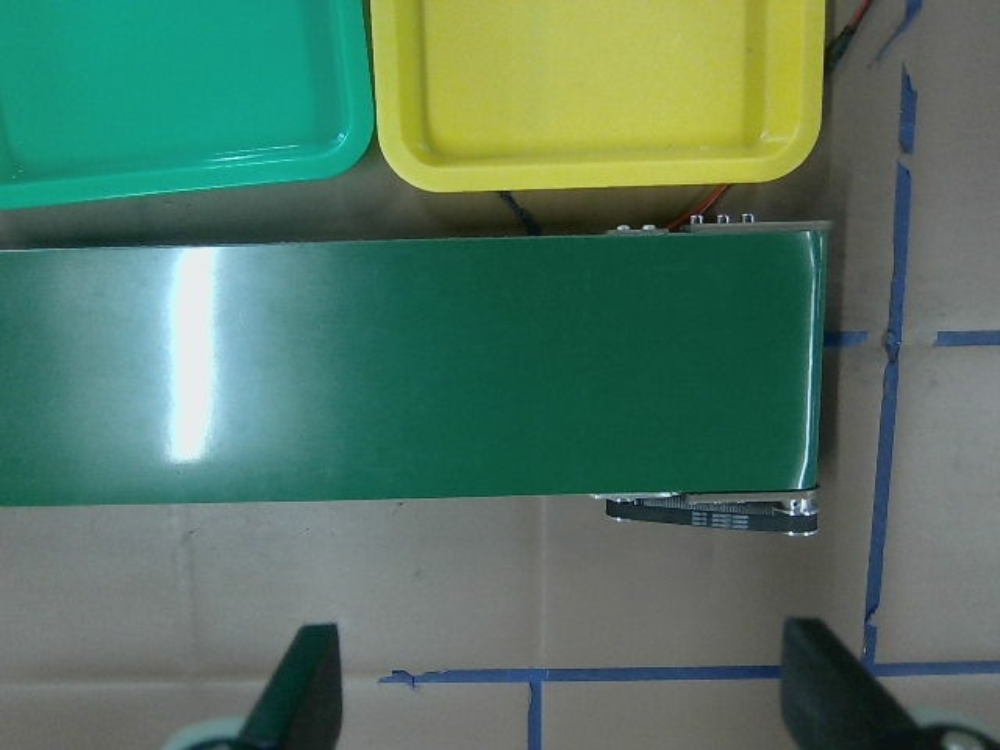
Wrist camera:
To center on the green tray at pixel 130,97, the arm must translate left.
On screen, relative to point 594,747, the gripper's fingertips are higher.
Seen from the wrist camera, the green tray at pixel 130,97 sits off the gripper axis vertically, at 8.0 in up.
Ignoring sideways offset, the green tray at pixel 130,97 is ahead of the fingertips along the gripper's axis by 12.3 in.
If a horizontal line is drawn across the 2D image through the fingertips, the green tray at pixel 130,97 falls above it.
